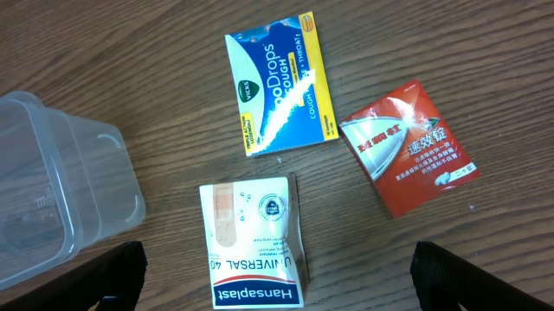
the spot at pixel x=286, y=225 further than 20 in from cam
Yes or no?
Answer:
No.
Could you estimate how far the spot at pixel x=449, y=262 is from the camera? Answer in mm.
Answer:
Roughly 74 mm.
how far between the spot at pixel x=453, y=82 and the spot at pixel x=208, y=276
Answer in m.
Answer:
Roughly 0.290 m.
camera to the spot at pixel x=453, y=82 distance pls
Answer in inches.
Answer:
Roughly 9.5 in.
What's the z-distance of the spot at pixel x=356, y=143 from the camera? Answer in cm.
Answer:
Roughly 22.3 cm.
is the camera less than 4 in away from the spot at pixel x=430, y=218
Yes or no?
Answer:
No.
